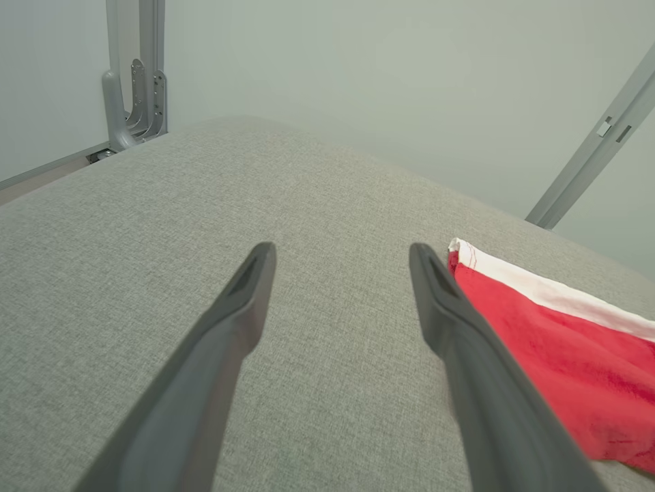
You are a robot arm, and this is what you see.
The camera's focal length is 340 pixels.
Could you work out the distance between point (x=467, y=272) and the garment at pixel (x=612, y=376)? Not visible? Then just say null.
11.6 centimeters
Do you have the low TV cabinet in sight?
no
